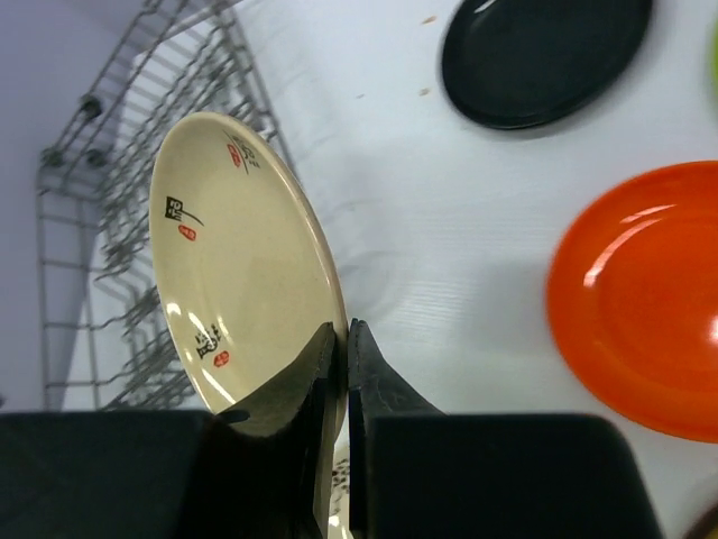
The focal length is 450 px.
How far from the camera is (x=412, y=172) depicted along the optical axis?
0.380 metres

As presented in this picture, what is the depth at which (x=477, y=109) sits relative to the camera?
0.343m

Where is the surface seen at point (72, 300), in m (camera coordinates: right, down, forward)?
(-0.477, 0.045, 0.725)

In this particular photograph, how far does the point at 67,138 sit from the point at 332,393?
78.5 cm

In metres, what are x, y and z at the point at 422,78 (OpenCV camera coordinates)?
(0.055, -0.173, 0.393)

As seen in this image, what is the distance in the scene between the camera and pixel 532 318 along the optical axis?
30.1 centimetres

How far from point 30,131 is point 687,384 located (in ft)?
2.803

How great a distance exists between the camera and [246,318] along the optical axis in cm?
21.6

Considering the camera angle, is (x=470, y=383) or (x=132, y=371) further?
(x=132, y=371)

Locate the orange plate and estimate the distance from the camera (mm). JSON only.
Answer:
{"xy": [638, 298], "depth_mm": 263}

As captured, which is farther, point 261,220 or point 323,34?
point 323,34

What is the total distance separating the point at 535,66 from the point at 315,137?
221mm

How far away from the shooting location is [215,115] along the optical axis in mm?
163

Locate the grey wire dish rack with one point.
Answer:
(122, 226)

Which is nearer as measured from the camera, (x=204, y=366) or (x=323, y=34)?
(x=204, y=366)

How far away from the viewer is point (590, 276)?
0.278 m

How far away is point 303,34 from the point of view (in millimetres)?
502

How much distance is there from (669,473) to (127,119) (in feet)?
2.682

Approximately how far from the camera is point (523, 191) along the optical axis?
1.049 ft
